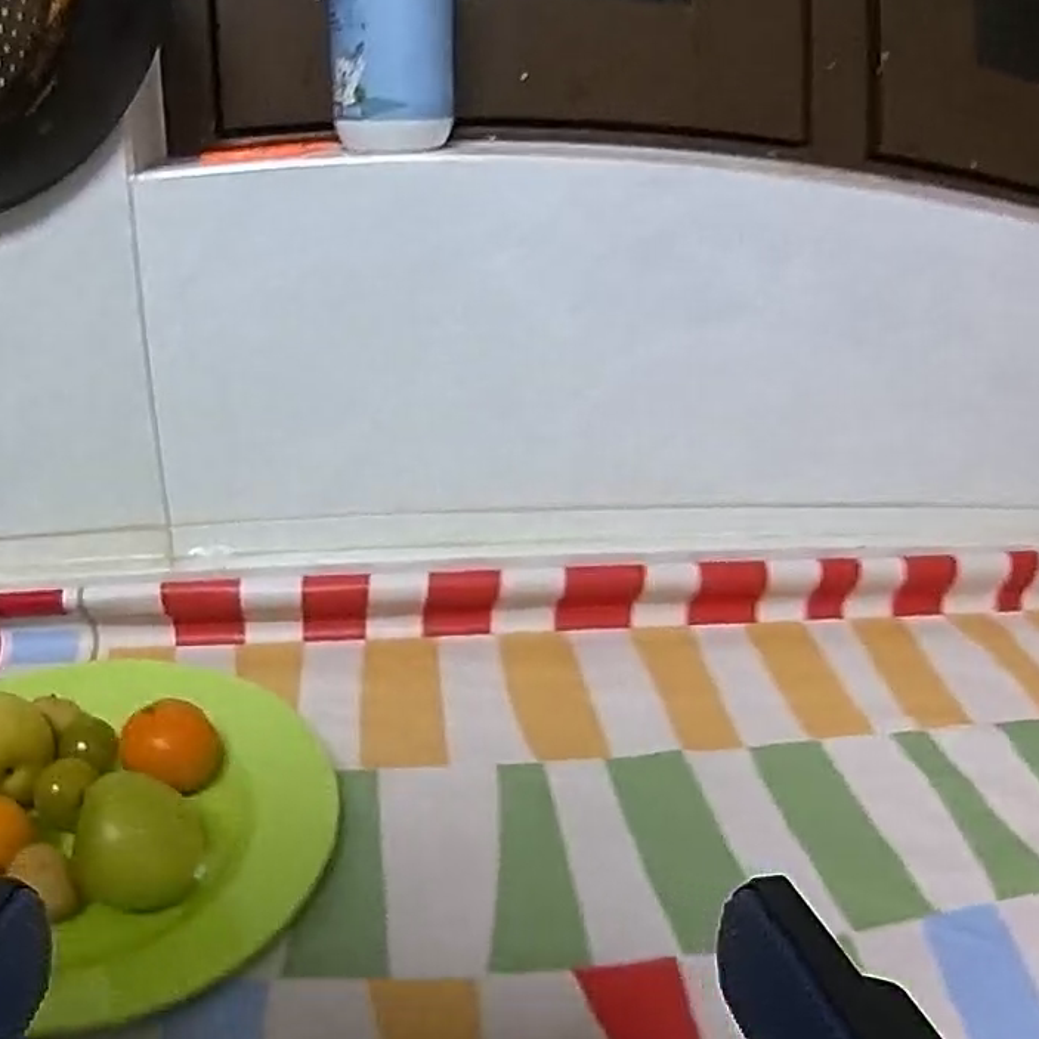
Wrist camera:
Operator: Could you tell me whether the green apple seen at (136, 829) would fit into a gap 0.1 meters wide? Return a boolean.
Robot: true
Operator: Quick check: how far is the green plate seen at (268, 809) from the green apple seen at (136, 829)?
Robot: Approximately 0.066 meters.
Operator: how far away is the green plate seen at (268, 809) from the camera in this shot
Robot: It's roughly 0.352 meters from the lens.
